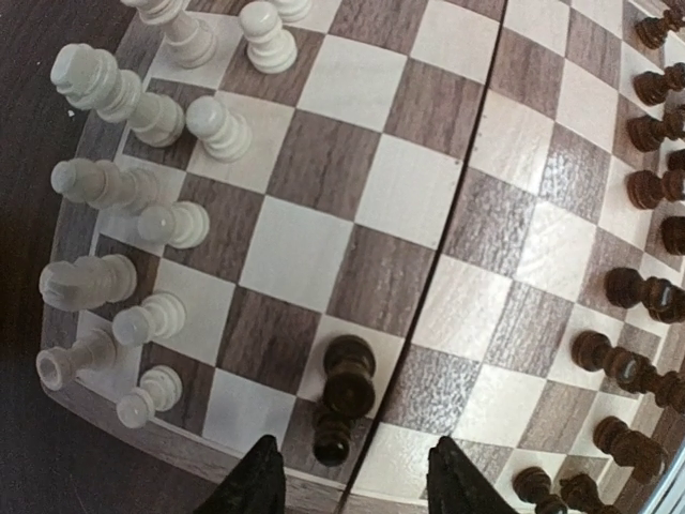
1. What depth would a depth sensor at the camera report for the dark pawn at <632, 449>?
[1] 9.9 cm
[2] 33.2 cm
[3] 5.4 cm
[4] 18.1 cm
[1]
2. So is the dark pawn at <632, 449> left of the fingers, or right of them?
[1] left
[2] right
[2]
3. What up/down adjustment of the end effector, in its own frame, centers it on the dark pawn at <632, 449>?
1.9 cm down
